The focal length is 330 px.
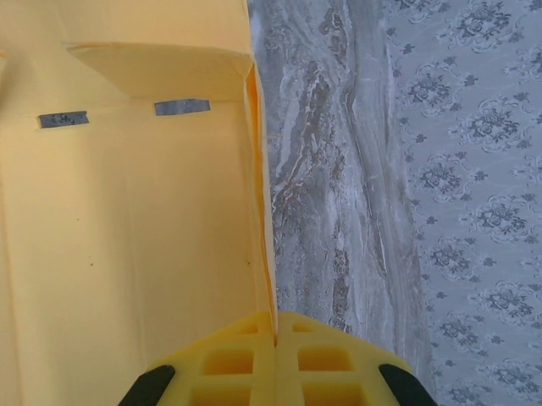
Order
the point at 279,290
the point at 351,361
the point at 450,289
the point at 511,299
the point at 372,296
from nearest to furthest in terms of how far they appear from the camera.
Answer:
the point at 351,361, the point at 279,290, the point at 372,296, the point at 511,299, the point at 450,289

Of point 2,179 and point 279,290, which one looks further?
point 279,290

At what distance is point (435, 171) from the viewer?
0.44 metres

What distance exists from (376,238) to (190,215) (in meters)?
0.27

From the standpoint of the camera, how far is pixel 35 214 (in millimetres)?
125

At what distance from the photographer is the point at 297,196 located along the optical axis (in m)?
0.26

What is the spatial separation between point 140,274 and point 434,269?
453mm

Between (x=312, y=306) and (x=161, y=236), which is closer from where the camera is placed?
(x=161, y=236)

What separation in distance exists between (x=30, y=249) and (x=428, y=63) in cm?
44.8

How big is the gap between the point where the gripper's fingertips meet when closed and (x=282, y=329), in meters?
0.01

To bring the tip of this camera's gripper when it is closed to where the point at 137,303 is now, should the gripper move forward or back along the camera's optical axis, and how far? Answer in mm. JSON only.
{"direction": "forward", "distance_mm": 47}

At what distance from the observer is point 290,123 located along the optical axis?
25.7cm

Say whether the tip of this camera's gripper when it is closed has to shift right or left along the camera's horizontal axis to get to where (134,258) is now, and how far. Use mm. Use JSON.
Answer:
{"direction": "left", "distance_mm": 60}

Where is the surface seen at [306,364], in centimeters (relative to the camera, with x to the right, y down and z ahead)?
(0.7, 3.5, 7.2)

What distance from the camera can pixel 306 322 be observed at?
0.08 meters

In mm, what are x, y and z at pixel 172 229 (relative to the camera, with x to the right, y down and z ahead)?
(-43, 11, 144)

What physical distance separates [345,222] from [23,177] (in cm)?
25.4

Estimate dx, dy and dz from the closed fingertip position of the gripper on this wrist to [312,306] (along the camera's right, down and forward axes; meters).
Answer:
(0.031, 0.049, 0.175)

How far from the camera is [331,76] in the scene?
306 mm

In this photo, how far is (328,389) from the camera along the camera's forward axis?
0.195 ft

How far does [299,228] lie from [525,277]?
0.34m

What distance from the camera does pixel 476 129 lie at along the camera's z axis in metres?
0.40

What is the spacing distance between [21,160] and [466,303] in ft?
1.73

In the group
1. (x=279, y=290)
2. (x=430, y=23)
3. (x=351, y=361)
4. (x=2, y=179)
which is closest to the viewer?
(x=351, y=361)

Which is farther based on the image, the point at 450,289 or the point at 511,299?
the point at 450,289

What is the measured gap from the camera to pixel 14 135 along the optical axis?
0.12m

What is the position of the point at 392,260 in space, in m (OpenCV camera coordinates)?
(0.144, 0.069, 0.394)
